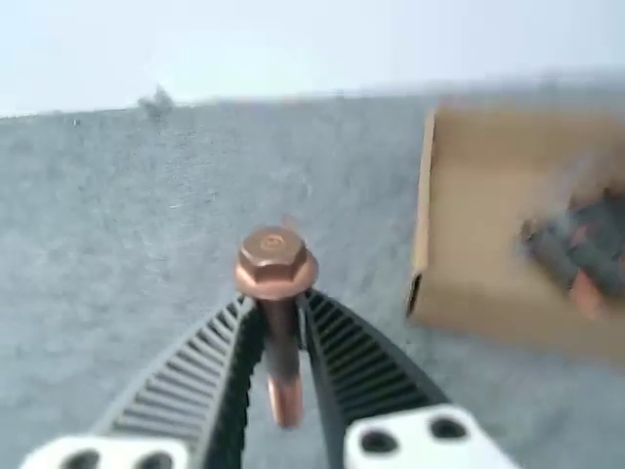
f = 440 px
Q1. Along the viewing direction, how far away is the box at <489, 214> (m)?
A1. approximately 0.270 m

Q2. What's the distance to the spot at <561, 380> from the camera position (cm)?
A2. approximately 19.8 cm

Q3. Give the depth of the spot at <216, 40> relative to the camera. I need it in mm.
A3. approximately 393 mm

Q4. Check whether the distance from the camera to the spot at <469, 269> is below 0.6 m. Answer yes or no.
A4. yes

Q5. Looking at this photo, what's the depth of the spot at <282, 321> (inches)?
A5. approximately 4.7 in

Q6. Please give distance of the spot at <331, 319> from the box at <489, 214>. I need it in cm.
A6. approximately 19.4 cm

